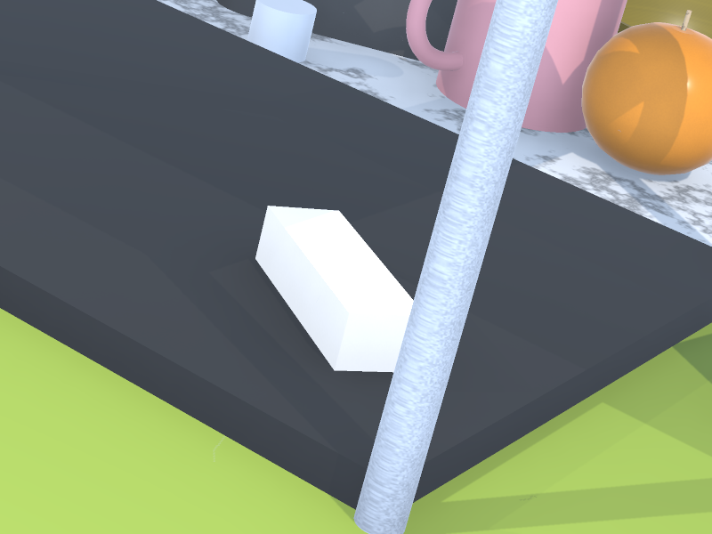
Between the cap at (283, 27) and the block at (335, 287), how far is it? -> 34.7cm
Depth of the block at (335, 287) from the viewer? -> 62.9cm
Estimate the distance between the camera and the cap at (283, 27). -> 94.9cm
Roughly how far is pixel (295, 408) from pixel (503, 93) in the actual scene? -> 13.9cm
